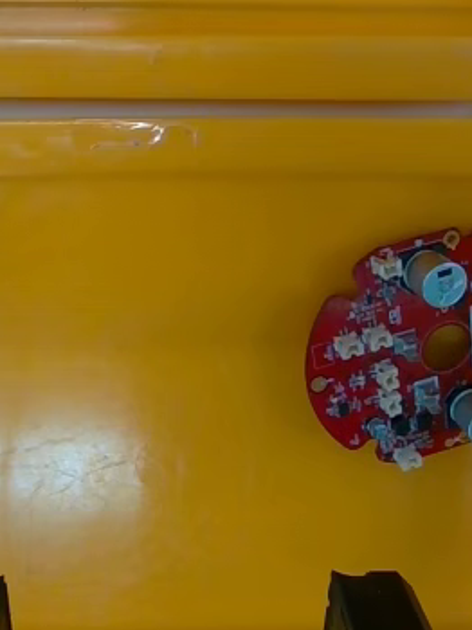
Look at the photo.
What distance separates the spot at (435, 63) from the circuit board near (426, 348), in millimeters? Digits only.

127

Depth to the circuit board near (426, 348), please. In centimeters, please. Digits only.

27.0

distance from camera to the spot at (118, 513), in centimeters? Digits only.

29.7

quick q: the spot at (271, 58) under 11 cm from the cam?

nope

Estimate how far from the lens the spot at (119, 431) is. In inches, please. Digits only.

11.0

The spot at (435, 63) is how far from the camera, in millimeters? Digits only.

168

